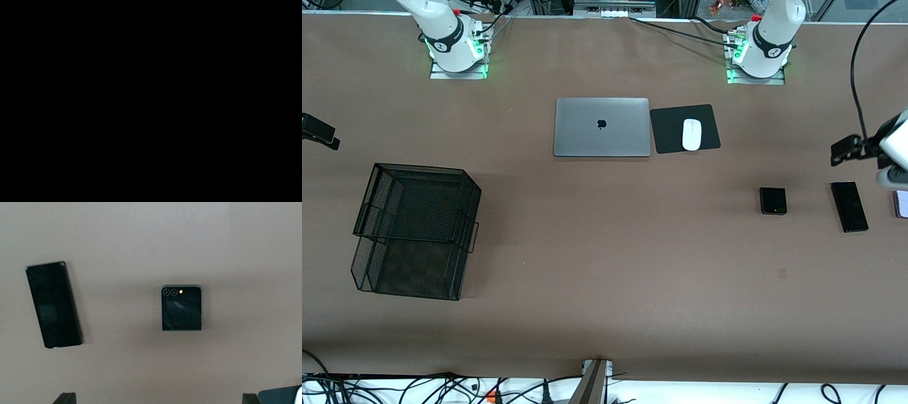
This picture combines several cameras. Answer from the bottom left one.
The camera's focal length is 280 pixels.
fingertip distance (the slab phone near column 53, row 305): 407 mm.
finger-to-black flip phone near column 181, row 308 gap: 341 mm.
